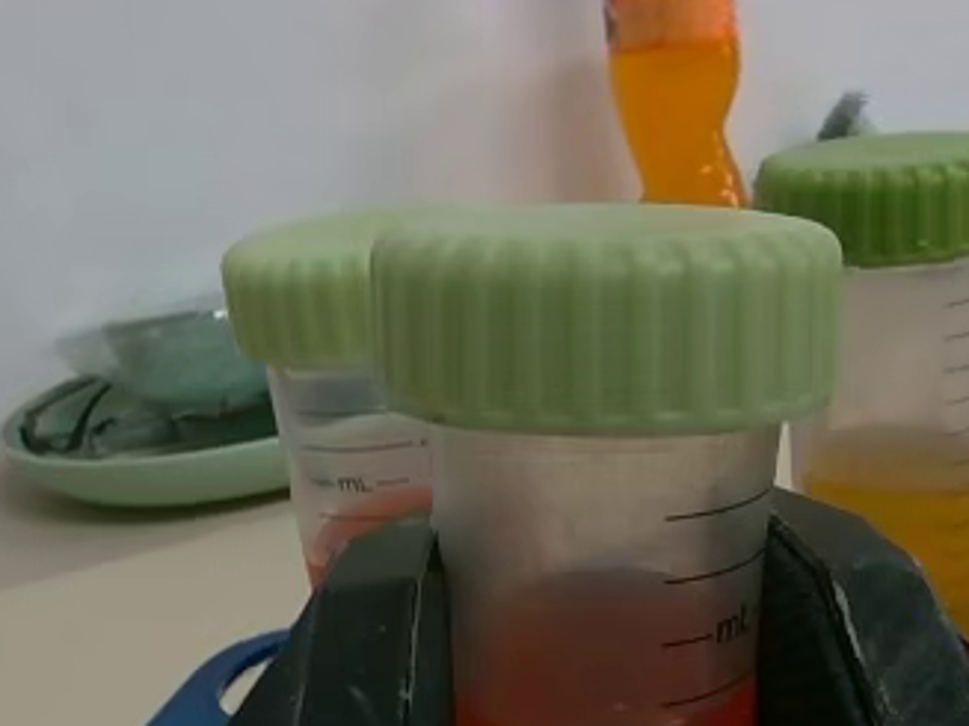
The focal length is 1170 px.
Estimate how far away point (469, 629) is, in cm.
8.7
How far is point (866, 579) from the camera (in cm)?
7.7
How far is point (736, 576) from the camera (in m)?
0.083
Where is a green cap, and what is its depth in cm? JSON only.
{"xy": [582, 318], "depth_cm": 7.1}
